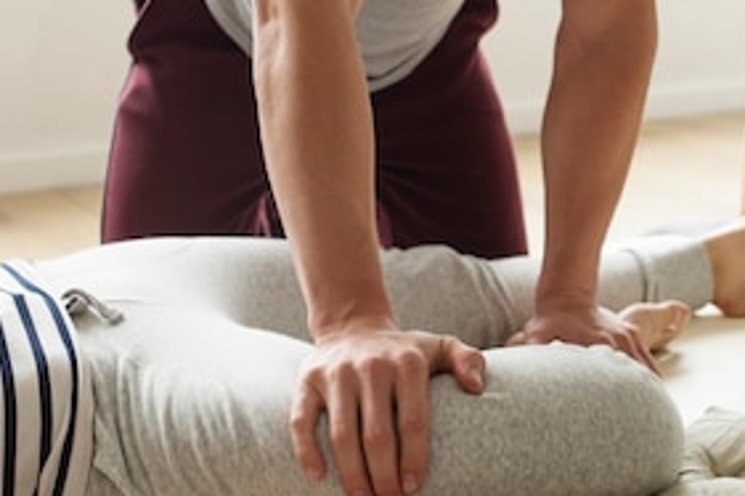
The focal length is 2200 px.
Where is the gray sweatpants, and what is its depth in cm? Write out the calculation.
Location: (247, 377)
Endpoints: (99, 404), (661, 388)
Apparent span = sqrt((661 - 99)**2 + (404 - 388)**2) = 562 px
Real span ~ 44.4 cm
Depth = focal length * real span / apparent span = 2200 * 44.4 / 562 = 173.8 cm
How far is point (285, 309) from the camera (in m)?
1.95
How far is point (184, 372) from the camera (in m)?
1.75
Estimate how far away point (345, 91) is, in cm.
177.1
